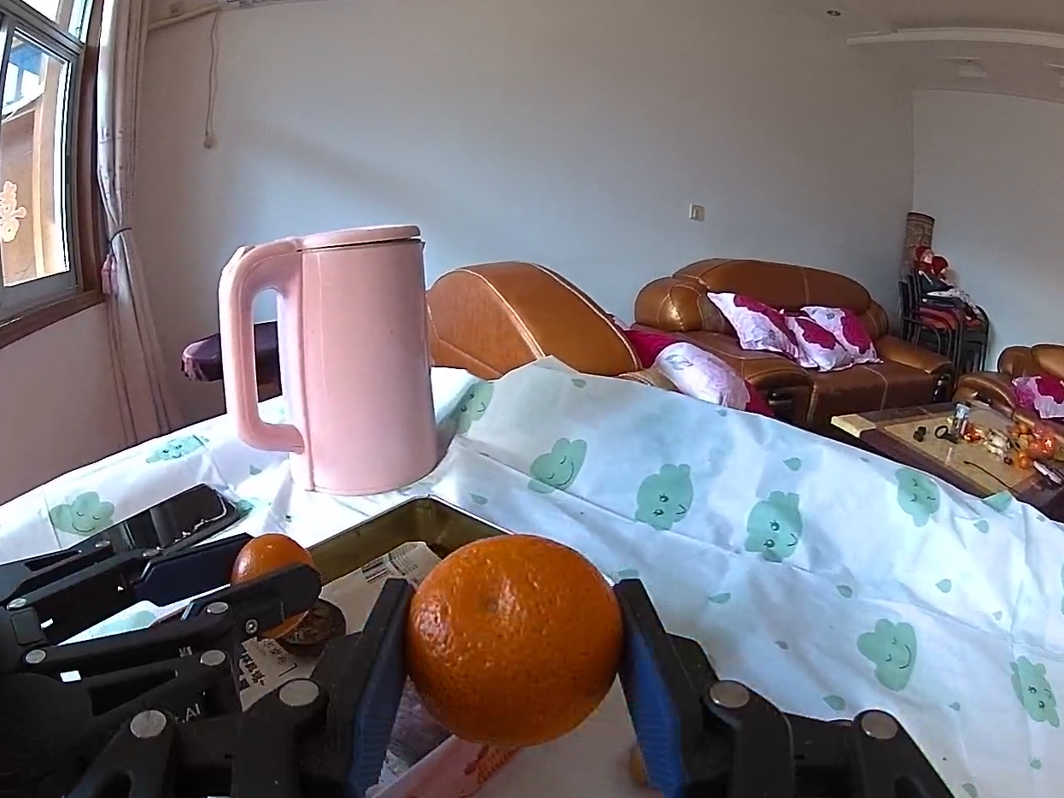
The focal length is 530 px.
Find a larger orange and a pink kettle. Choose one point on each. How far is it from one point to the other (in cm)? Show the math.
Larger orange: pixel (514, 630), depth: about 9.2 cm
Pink kettle: pixel (353, 290), depth: about 36.5 cm
Offset in the image plane: about 19.4 cm
Depth offset = 36.5 - 9.2 = 27.3 cm
Straight-line distance = sqrt(offset in the image plane^2 + depth offset^2) = sqrt(19.4^2 + 27.3^2) = 33.5 cm
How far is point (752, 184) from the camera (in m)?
2.627
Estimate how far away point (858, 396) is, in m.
2.166
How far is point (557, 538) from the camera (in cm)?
36.3
